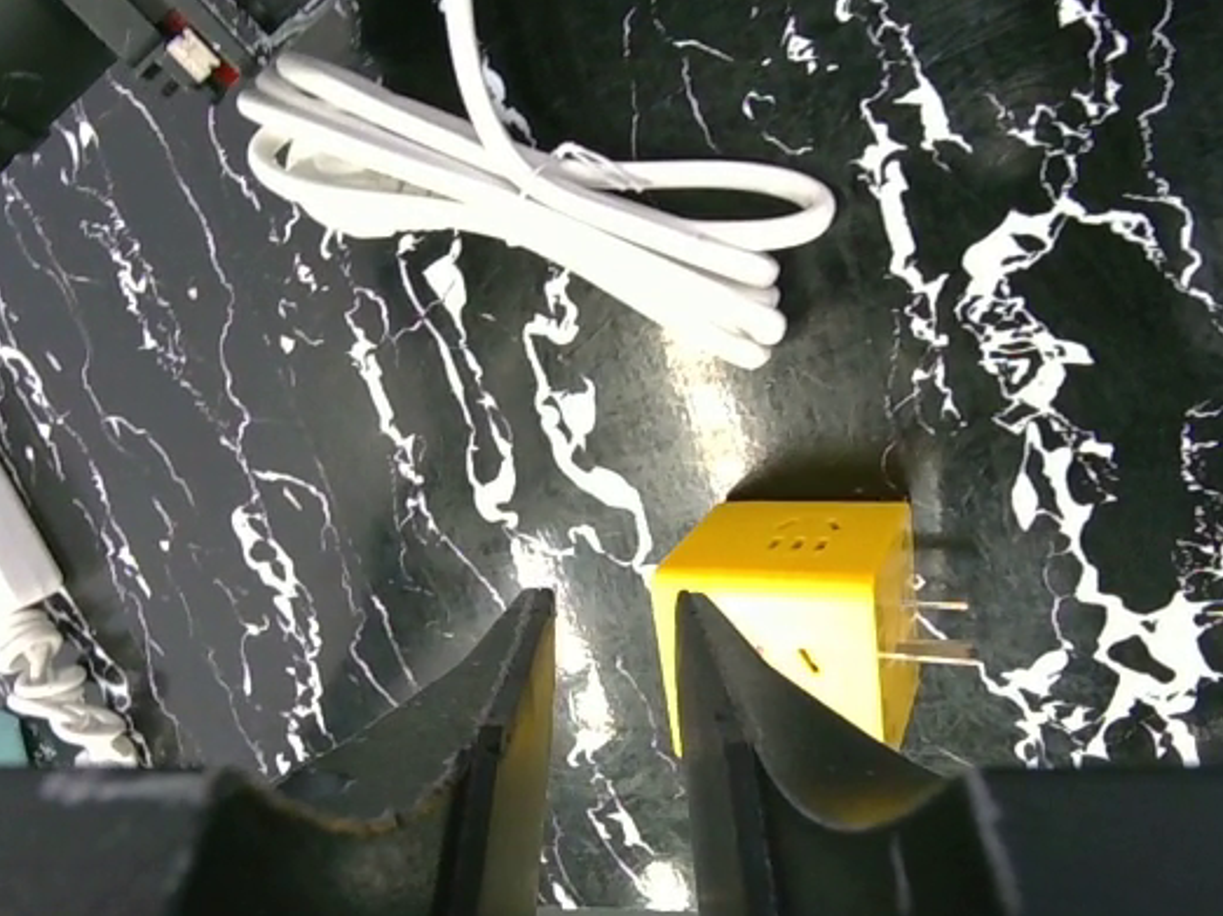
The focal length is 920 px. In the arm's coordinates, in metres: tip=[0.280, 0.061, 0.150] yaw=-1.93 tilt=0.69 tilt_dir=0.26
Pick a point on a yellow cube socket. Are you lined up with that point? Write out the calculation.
Yellow cube socket: at (809, 579)
Where the gripper would land, going straight down: (825, 419)
Offset right in the image ≈ 0.011 m
Offset up in the image ≈ -0.027 m
Image right, in the arm's axes = (cos(yaw), sin(yaw)) = (cos(-1.93), sin(-1.93)) = (-0.352, -0.936)
Image up, in the arm's axes = (-sin(yaw), cos(yaw)) = (0.936, -0.352)
Move = offset right * image right + offset up * image up = 0.011 * (-0.352, -0.936) + (-0.027) * (0.936, -0.352) = (-0.029, -0.001) m
Goal = tip + move = (0.280, 0.061) + (-0.029, -0.001) = (0.251, 0.060) m
Distance to move = sqrt((-0.029)^2 + (-0.001)^2) = 0.029 m
Lined up (within 0.02 m)? 0.029 >= 0.02, so no
